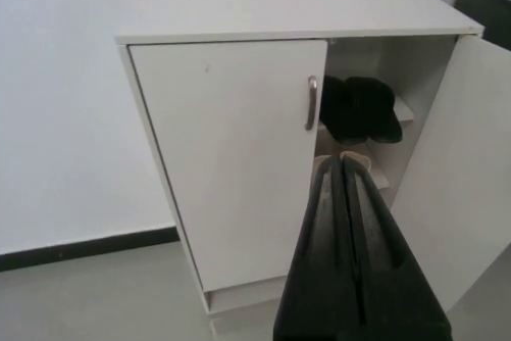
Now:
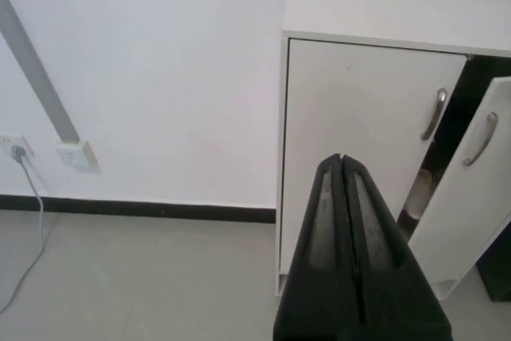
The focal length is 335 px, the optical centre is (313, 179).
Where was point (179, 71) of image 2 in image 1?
[36, 93]
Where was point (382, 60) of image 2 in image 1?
[241, 55]
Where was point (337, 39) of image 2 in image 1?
[183, 39]
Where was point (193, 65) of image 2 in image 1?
[52, 84]
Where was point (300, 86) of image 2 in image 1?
[158, 94]
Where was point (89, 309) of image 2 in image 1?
out of view
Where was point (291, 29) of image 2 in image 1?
[127, 34]
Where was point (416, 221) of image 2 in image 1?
hidden
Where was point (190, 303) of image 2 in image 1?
out of view
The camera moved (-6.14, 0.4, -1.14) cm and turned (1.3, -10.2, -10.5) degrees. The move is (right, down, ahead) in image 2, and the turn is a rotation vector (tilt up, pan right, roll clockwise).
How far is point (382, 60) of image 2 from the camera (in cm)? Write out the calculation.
In image 1: (241, 55)
Lens distortion: small
With the camera's turn undone = (241, 55) rotated by (-1.3, 10.2, 10.5) degrees = (324, 60)
Shift in x = 324 − 382 = -58 px
Pixels from centre = 324 − 313 = 11 px
Depth = (focal length × move right − pixels from centre × move ahead) / shift = (335 × (-6.14) − 11 × (-1.14)) / (-58) = (-2056.9 − (-12.54)) / (-58) = -2044.36 / (-58) = 35.2 cm
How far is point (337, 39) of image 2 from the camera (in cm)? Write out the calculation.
In image 1: (183, 39)
Lens distortion: small
With the camera's turn undone = (183, 39) rotated by (-1.3, 10.2, 10.5) degrees = (273, 39)
Shift in x = 273 − 337 = -64 px
Pixels from centre = 273 − 313 = -40 px
Depth = (focal length × move right − pixels from centre × move ahead) / shift = (335 × (-6.14) − (-40) × (-1.14)) / (-64) = (-2056.9 − 45.6) / (-64) = -2102.5 / (-64) = 32.9 cm
